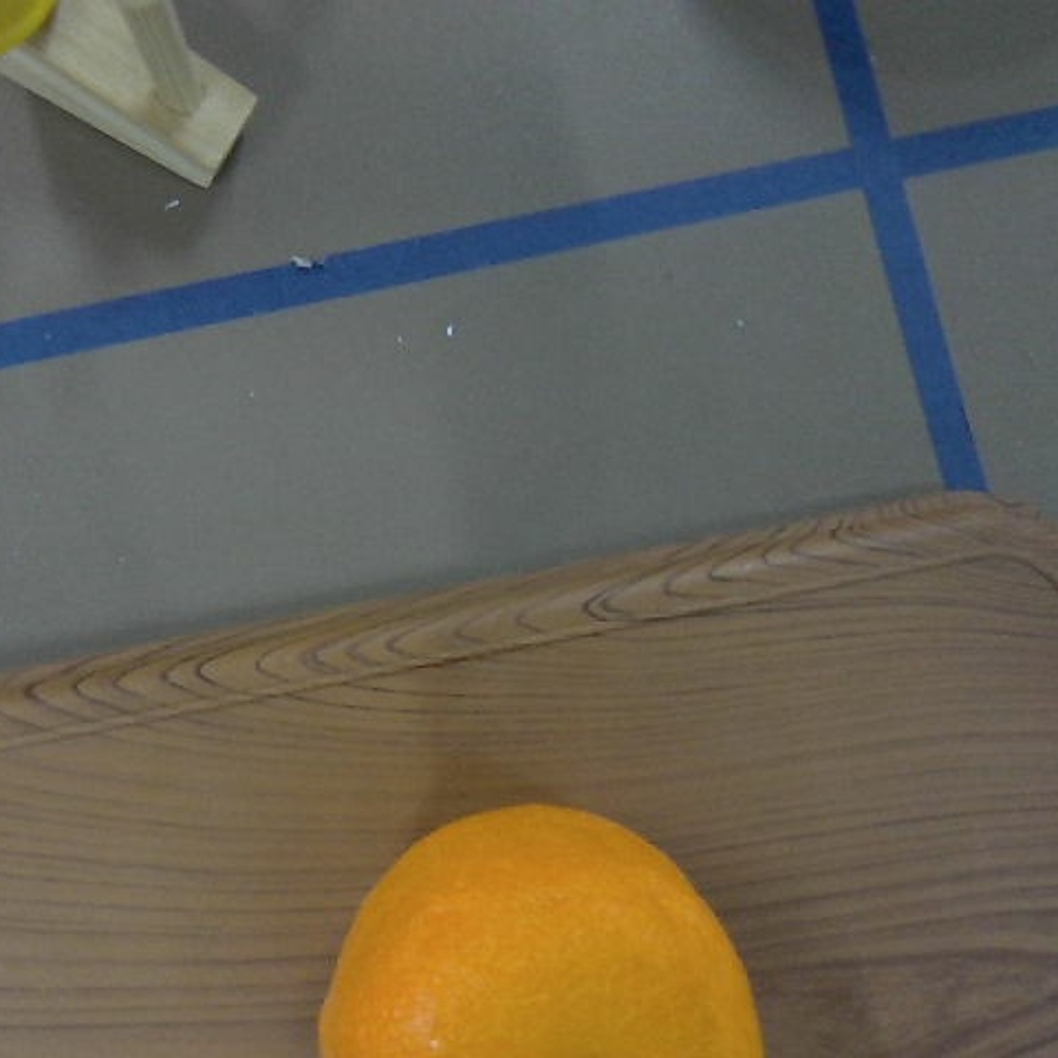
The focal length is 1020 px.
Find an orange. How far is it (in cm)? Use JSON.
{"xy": [530, 931], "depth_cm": 15.7}
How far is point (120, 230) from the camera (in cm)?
22.3
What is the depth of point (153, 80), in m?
0.197
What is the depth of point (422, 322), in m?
0.227
